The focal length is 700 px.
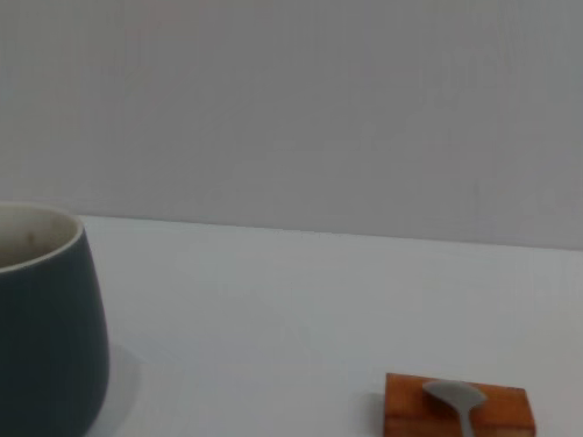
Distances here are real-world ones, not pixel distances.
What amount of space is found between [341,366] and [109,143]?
0.257 metres

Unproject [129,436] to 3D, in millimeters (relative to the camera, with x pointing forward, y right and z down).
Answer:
(292, -66, 89)

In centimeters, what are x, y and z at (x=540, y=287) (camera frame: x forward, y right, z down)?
(44.0, 15.3, 4.2)

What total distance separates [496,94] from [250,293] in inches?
8.04

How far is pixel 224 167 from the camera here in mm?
504

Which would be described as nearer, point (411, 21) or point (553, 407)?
point (553, 407)

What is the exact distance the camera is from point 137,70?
0.483 m

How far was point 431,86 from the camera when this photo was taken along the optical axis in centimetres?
46.1

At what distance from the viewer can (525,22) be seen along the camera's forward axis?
1.436 feet

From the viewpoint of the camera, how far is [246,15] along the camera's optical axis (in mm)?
457

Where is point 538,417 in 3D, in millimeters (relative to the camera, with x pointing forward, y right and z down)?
(315, 108, 87)

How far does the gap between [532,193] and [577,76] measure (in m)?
0.083

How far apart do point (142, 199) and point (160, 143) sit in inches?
1.87

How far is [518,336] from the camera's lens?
0.382 meters

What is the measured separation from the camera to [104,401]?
0.295 m

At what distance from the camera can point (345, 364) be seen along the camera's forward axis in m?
0.350

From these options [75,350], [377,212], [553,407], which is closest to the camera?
[75,350]

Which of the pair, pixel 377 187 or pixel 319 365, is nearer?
pixel 319 365

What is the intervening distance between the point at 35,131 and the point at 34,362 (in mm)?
299

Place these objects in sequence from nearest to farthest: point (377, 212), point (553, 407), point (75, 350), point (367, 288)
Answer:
point (75, 350)
point (553, 407)
point (367, 288)
point (377, 212)

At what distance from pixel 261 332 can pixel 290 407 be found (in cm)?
6.7

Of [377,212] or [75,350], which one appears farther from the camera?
[377,212]

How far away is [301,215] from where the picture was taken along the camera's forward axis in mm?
512
